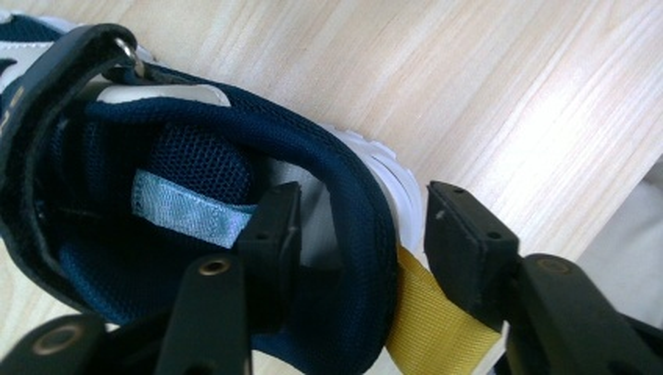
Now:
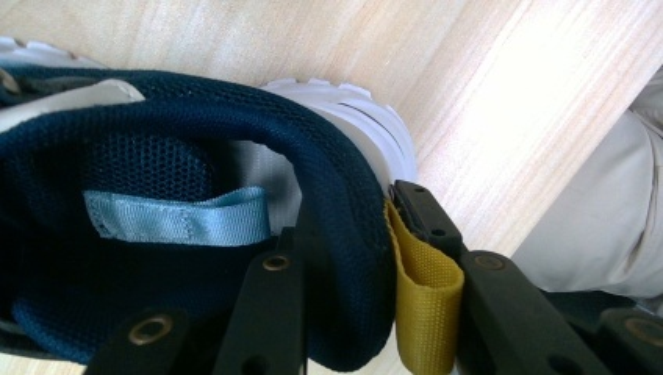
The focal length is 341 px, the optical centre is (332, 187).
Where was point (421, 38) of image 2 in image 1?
[450, 97]
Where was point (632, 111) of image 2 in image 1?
[650, 184]
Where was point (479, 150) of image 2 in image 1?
[502, 203]
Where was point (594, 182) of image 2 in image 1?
[617, 250]
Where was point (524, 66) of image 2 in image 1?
[544, 128]
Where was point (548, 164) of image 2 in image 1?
[569, 222]
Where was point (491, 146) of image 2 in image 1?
[514, 199]
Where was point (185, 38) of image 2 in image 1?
[245, 82]
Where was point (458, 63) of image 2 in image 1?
[484, 121]
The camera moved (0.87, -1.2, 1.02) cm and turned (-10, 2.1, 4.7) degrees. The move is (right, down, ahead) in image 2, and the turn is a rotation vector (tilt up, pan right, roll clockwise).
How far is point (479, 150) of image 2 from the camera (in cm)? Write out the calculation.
Same point in image 1: (502, 203)
Lens distortion: small
Corrected for the turn = (502, 203) rotated by (10, -2.1, -4.7) degrees = (487, 130)
Disparity in y = 130 − 150 = -20 px
Pixels from centre = 130 − 187 = -57 px
Depth = (focal length × move down − pixels from centre × move ahead) / disparity = (341 × (-1.2) − (-57) × 1.02) / (-20) = (-409.2 − (-58.14)) / (-20) = -351.06 / (-20) = 17.6 cm
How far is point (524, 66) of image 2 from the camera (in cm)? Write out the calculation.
Same point in image 1: (544, 128)
Lens distortion: small
Corrected for the turn = (544, 128) rotated by (10, -2.1, -4.7) degrees = (529, 49)
Disparity in y = 49 − 66 = -17 px
Pixels from centre = 49 − 187 = -138 px
Depth = (focal length × move down − pixels from centre × move ahead) / disparity = (341 × (-1.2) − (-138) × 1.02) / (-17) = (-409.2 − (-140.76)) / (-17) = -268.44 / (-17) = 15.8 cm
